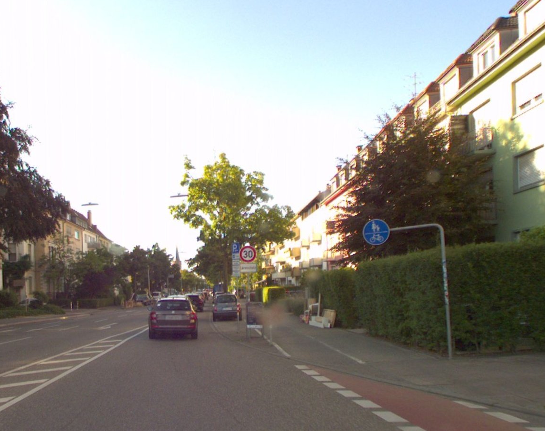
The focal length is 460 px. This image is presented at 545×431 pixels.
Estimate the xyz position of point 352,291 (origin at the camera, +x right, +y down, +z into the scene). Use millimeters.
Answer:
(2848, 2887, 18556)

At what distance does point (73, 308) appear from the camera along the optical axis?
48.3m

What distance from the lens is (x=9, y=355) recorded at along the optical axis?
1069 cm

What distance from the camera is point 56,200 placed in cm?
2941

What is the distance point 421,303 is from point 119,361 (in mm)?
7295

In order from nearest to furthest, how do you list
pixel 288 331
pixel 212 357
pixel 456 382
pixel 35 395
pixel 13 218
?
pixel 35 395, pixel 456 382, pixel 212 357, pixel 288 331, pixel 13 218

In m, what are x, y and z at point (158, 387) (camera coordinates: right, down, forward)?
(-1.88, 2.78, 7.16)

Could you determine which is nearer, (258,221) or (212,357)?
(212,357)

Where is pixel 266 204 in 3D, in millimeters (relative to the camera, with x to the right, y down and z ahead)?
(-698, -701, 32687)

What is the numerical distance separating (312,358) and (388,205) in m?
12.9

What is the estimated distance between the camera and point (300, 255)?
67.3 meters

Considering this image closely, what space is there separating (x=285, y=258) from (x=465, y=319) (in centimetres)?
6823

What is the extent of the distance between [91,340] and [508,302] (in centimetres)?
1152

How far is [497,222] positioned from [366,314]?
372 inches

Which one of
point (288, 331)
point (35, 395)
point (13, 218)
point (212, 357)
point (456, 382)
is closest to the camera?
point (35, 395)

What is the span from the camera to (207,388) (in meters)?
7.22

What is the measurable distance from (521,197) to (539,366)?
43.5ft

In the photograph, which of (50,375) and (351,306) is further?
(351,306)

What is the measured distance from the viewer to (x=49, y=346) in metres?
12.8

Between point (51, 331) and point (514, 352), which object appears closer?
point (514, 352)

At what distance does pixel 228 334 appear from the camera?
1779cm

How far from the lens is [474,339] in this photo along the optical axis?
11.3m

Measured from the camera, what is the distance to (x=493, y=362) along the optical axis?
33.2ft
